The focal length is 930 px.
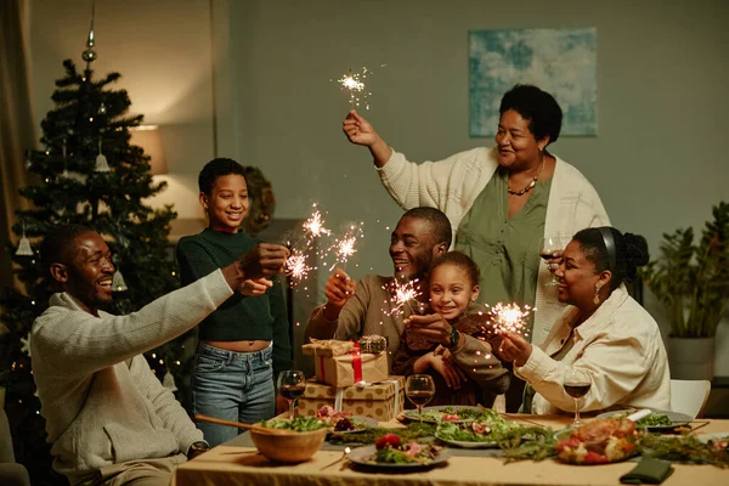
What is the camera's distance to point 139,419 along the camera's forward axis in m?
2.74

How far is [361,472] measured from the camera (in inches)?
84.0

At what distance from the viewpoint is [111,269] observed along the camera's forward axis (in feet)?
9.10

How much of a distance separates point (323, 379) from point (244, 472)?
62cm

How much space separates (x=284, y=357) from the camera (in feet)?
11.4

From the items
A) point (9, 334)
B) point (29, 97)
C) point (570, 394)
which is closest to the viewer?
point (570, 394)

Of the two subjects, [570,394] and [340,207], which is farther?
[340,207]

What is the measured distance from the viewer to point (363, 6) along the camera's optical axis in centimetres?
627

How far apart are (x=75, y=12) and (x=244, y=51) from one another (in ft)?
3.87

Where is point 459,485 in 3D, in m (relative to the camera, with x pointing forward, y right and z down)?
(2.04, 0.21, 0.53)

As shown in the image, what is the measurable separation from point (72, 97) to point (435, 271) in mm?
2477

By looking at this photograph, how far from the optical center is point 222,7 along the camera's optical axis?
20.5 feet

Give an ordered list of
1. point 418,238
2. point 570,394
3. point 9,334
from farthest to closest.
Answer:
point 9,334
point 418,238
point 570,394

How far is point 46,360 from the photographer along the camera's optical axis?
255 centimetres

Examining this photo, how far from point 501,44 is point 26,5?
10.1ft

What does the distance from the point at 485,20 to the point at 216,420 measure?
4.48 meters

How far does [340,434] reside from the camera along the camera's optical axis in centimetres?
243

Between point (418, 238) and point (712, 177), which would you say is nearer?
point (418, 238)

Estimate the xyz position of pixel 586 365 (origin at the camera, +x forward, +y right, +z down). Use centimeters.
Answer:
(273, 65, 36)

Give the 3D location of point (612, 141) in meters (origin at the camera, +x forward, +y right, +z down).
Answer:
(6.14, 1.64, -0.67)

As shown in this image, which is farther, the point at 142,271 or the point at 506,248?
the point at 142,271

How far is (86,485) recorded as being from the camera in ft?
8.42

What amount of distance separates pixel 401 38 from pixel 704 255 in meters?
2.42
